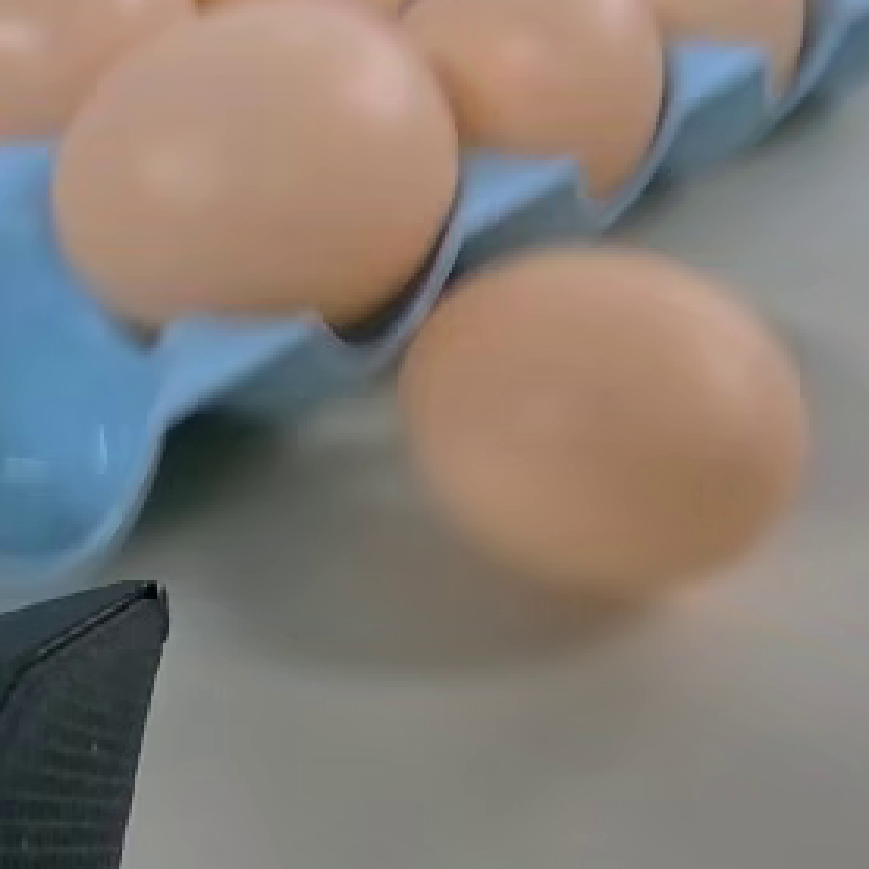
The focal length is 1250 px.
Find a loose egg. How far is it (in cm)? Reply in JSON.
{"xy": [603, 415], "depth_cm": 13.9}
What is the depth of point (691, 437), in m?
0.138
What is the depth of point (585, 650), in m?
0.149
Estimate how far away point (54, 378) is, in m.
0.153
